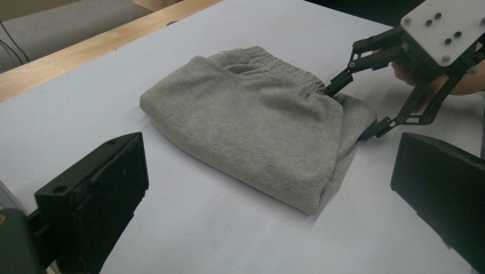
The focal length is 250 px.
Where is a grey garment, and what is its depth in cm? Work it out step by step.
Pixel: (238, 106)
Edge pixels: (172, 74), (349, 165)
Apparent span = sqrt((349 - 172)**2 + (165 - 74)**2) = 199 px
True span ~ 22.1 cm
Depth = focal length * true span / apparent span = 250 * 22.1 / 199 = 27.8 cm
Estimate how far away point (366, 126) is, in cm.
27.4
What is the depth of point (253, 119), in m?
0.281
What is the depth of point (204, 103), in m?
0.279
